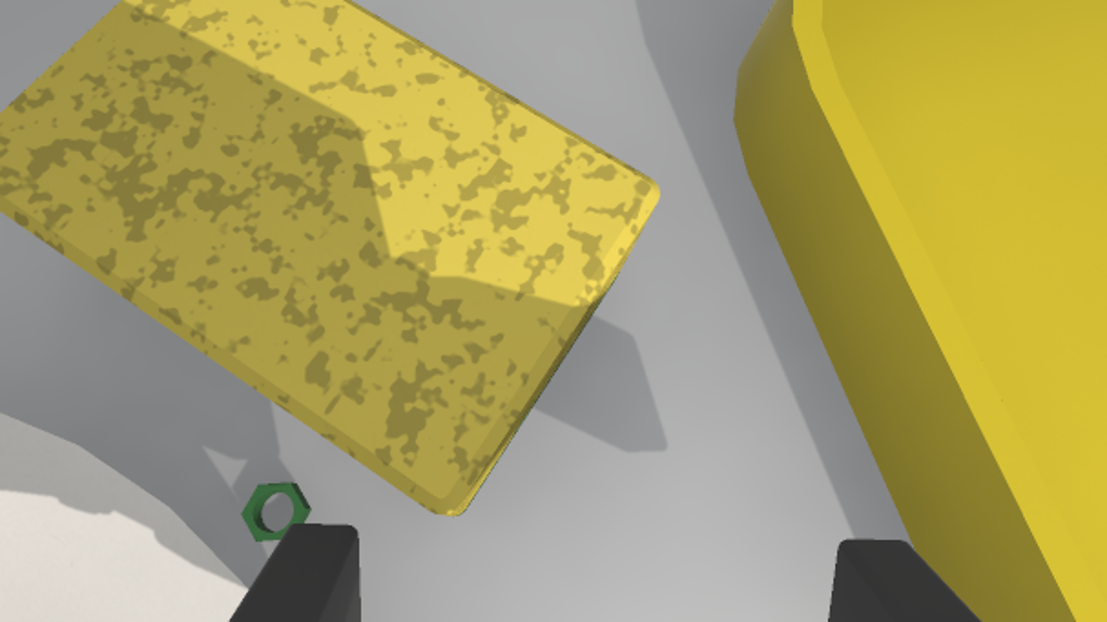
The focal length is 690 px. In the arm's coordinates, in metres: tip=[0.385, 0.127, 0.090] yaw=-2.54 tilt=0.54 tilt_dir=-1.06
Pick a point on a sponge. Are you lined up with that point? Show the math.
Sponge: pixel (321, 212)
Where the gripper would land: (567, 569)
Error right in the picture ≈ -0.041 m
Error up in the picture ≈ 0.051 m
Picture right, in the arm's axes = (cos(yaw), sin(yaw)) = (cos(-2.54), sin(-2.54)) = (-0.824, -0.566)
Picture up, in the arm's axes = (-sin(yaw), cos(yaw)) = (0.566, -0.824)
Move = error right · picture right + error up · picture up = -0.041 · (-0.824, -0.566) + 0.051 · (0.566, -0.824) = (0.063, -0.019) m
Goal = tip + move = (0.385, 0.127) + (0.063, -0.019) = (0.448, 0.108) m
Distance to move = √(0.063² + (-0.019)²) = 0.066 m
Lined up (within 0.02 m)? 0.066 ≥ 0.02, so no
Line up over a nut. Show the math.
Nut: pixel (258, 502)
Where the gripper would land: (567, 569)
Error right in the picture ≈ -0.056 m
Error up in the picture ≈ 0.010 m
Picture right, in the arm's axes = (cos(yaw), sin(yaw)) = (cos(-2.54), sin(-2.54)) = (-0.824, -0.566)
Picture up, in the arm's axes = (-sin(yaw), cos(yaw)) = (0.566, -0.824)
Move = error right · picture right + error up · picture up = -0.056 · (-0.824, -0.566) + 0.010 · (0.566, -0.824) = (0.052, 0.023) m
Goal = tip + move = (0.385, 0.127) + (0.052, 0.023) = (0.437, 0.150) m
Distance to move = √(0.052² + 0.023²) = 0.057 m
Lined up already (within 0.02 m)? 0.057 ≥ 0.02, so no
